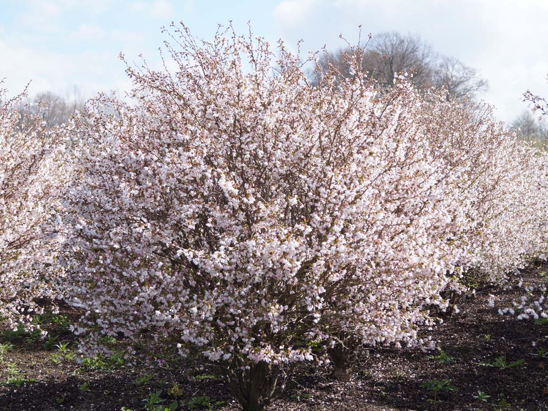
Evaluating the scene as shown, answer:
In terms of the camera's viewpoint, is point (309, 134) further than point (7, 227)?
No

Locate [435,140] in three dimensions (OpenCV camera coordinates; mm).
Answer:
(3171, -1272, 10508)

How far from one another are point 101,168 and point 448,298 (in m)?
7.36

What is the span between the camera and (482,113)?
14.2m

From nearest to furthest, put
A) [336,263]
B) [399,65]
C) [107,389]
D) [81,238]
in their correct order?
[336,263] → [81,238] → [107,389] → [399,65]

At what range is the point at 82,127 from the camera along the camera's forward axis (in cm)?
646

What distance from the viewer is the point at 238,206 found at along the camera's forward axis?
497 centimetres

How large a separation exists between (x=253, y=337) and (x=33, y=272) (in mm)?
4568

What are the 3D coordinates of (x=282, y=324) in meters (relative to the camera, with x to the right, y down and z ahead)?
(0.08, 1.14, 5.13)

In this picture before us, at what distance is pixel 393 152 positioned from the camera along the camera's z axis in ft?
19.7

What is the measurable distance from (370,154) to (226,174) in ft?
5.20

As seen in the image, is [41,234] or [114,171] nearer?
[114,171]

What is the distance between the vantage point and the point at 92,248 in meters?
5.53

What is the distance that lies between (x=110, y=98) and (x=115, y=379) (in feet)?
13.0

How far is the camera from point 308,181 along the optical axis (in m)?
5.06

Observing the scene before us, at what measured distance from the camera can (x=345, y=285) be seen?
5324 mm

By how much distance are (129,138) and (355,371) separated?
175 inches

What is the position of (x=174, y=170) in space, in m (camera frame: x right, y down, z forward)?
(-0.91, -0.32, 4.88)

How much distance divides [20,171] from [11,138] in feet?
6.32

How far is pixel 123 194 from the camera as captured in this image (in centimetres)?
516

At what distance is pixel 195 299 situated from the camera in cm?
484

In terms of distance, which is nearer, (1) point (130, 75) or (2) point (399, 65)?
(1) point (130, 75)

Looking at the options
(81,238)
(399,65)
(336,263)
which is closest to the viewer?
(336,263)
